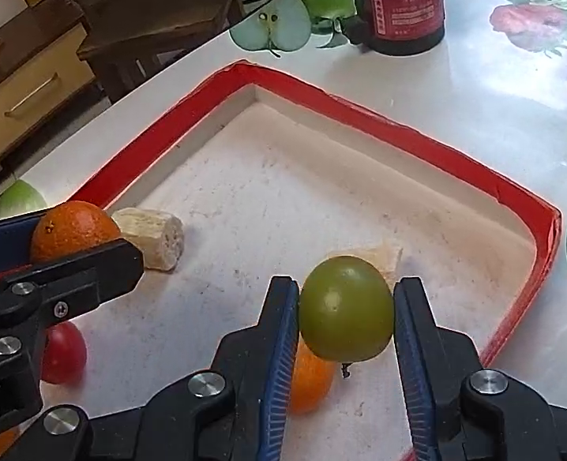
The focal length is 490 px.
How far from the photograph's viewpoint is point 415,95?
26.6cm

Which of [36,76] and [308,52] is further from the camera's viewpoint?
[36,76]

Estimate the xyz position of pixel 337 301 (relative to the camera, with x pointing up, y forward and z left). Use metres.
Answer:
(-0.016, 0.109, -0.012)

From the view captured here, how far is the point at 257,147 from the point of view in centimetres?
27.0

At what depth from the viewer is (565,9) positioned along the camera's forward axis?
0.28 m

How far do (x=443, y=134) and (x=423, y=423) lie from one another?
0.20m

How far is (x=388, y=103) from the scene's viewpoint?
0.880ft

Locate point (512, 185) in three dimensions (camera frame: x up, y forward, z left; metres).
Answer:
(0.016, 0.179, -0.091)

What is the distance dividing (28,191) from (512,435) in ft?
0.96

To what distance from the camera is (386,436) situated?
0.17m

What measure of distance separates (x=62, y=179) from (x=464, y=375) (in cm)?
26.7

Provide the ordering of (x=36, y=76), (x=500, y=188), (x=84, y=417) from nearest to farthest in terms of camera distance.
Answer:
1. (x=84, y=417)
2. (x=500, y=188)
3. (x=36, y=76)

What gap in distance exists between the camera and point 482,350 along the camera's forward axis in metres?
0.18

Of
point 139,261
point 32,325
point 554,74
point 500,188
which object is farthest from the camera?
point 554,74

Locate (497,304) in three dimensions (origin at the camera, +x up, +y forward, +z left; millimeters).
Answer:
(-32, 186, -87)

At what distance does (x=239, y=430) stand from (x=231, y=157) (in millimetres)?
209

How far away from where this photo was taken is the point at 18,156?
5.397 feet

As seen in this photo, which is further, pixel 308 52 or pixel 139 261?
pixel 308 52

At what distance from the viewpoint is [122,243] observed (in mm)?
156

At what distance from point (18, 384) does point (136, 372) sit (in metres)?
0.12

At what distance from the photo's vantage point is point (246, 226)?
24.0cm

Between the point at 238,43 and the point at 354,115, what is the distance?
0.12 metres

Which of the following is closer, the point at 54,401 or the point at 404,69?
the point at 54,401
